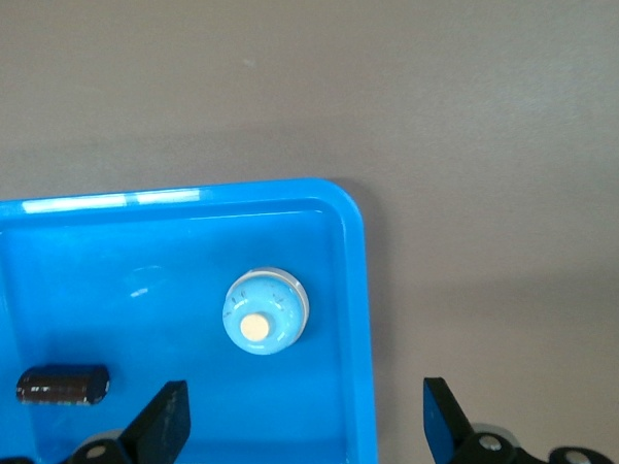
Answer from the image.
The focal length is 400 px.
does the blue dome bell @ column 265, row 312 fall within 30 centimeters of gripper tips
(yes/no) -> yes
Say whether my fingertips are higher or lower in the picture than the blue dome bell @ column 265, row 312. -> lower
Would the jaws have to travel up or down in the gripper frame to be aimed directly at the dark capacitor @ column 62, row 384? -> down
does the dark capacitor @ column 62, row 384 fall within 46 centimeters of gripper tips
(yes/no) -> yes
